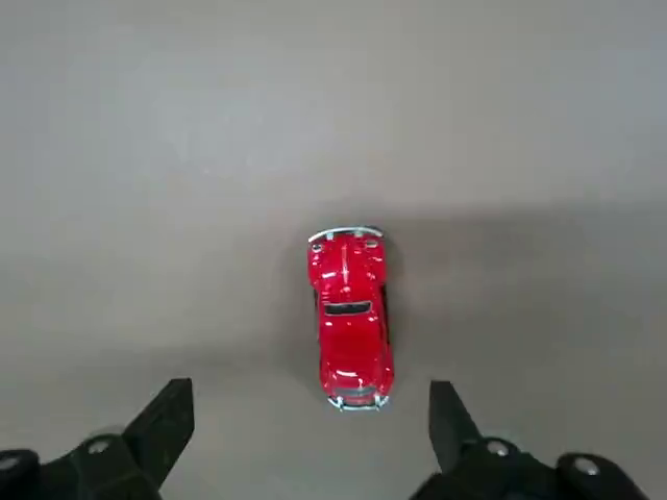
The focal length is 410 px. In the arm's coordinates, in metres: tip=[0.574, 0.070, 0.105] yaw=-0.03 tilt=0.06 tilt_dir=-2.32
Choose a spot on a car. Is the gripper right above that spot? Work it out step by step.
Car: pixel (348, 314)
Where the gripper would land: (328, 320)
Gap right in the picture ≈ 0.012 m
Gap up in the picture ≈ 0.004 m
Picture right, in the arm's axes = (cos(yaw), sin(yaw)) = (cos(-0.03), sin(-0.03)) = (1.000, -0.030)
Picture up, in the arm's axes = (-sin(yaw), cos(yaw)) = (0.030, 1.000)
Move = gap right × picture right + gap up × picture up = 0.012 × (1.000, -0.030) + 0.004 × (0.030, 1.000) = (0.012, 0.004) m
New position = tip + move = (0.574, 0.070) + (0.012, 0.004) = (0.586, 0.074) m
Distance to move = √(0.012² + 0.004²) = 0.013 m
Lined up (within 0.02 m)? 0.013 < 0.02, so yes
